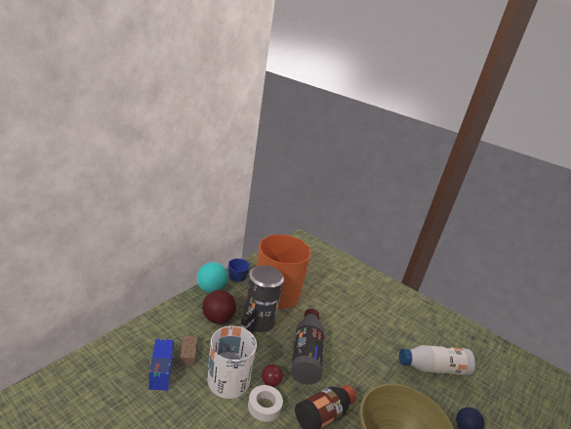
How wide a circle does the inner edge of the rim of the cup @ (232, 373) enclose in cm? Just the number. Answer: 7
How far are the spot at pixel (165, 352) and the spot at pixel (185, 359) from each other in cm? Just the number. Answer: 5
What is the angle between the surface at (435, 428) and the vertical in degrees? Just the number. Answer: 27
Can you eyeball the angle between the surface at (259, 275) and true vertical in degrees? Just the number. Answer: 89
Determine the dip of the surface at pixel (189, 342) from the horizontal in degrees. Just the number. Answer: 0
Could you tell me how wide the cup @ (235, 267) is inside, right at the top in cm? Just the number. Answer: 4
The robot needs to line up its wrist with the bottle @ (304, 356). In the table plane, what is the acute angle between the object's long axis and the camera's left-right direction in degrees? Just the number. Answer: 83
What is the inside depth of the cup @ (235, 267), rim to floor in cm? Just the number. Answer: 3
